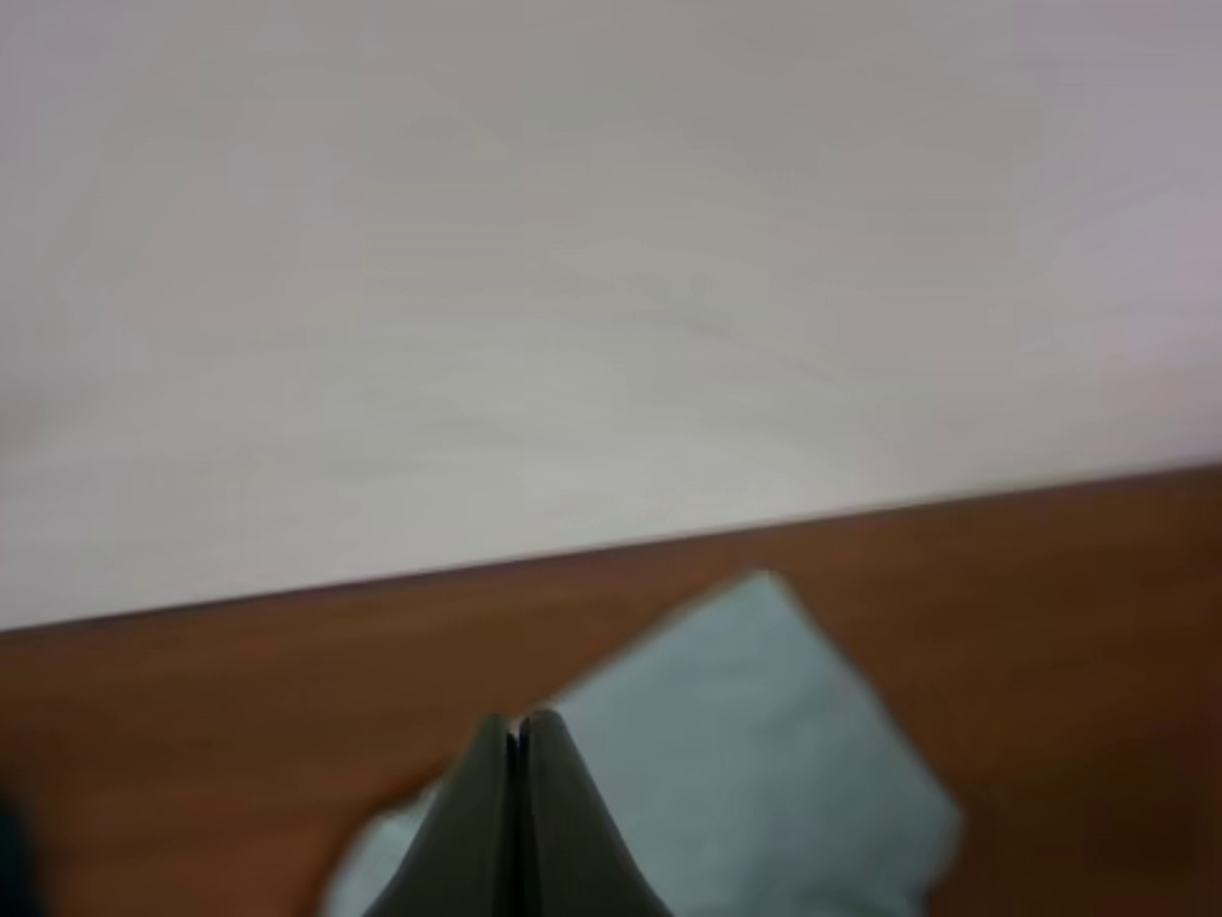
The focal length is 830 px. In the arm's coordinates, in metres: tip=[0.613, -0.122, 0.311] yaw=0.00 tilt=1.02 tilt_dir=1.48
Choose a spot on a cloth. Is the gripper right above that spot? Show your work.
Cloth: pixel (787, 816)
Going straight down, the gripper lands at: (417, 915)
Gap right in the image ≈ 0.180 m
Gap up in the image ≈ 0.045 m
Image right, in the arm's axes = (cos(yaw), sin(yaw)) = (cos(0.00), sin(0.00)) = (1.000, 0.000)
Image up, in the arm's axes = (-sin(yaw), cos(yaw)) = (0.000, 1.000)
Move = gap right * image right + gap up * image up = 0.180 * (1.000, 0.000) + 0.045 * (0.000, 1.000) = (0.180, 0.045) m
Target = tip + move = (0.613, -0.122) + (0.180, 0.045) = (0.793, -0.077) m
Distance to move = sqrt(0.180^2 + 0.045^2) = 0.186 m
Lined up (within 0.02 m)? 0.186 >= 0.02, so no
